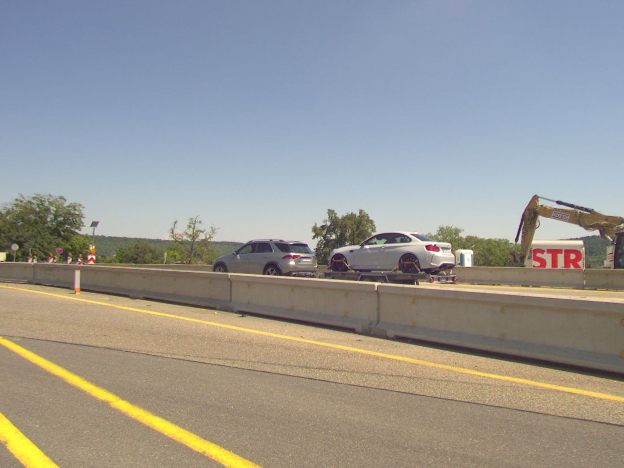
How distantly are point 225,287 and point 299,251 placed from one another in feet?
22.5

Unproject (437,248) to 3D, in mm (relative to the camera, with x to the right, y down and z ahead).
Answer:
(3703, 404, 13176)

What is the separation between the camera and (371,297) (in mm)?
7137

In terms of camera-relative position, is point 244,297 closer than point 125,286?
Yes

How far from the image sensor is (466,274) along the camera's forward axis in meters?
13.3

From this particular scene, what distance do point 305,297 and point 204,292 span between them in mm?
3285

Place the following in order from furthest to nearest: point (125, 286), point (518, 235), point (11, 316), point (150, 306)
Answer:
point (518, 235) > point (125, 286) > point (150, 306) > point (11, 316)

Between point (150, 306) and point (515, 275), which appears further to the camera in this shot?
point (515, 275)

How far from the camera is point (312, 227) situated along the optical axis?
72.7m

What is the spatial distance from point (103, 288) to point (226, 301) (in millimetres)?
5991

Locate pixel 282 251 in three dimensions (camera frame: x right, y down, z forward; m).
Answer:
(-1.12, 0.64, 17.57)

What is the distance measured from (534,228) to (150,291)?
20.3 m

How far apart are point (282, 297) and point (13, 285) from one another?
14.6 meters

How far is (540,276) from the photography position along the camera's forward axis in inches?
724

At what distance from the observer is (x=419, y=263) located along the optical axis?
1352 cm

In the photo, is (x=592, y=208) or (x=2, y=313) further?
(x=592, y=208)

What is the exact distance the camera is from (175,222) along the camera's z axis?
7552 cm

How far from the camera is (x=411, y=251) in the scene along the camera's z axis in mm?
13704

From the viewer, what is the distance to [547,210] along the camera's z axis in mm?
23534

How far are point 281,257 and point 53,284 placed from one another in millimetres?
7951

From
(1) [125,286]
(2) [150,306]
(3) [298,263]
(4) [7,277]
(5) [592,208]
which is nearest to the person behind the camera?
(2) [150,306]

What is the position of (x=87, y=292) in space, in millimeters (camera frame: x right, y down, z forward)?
(-7043, 1779, 14658)

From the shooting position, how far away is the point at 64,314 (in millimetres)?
9644
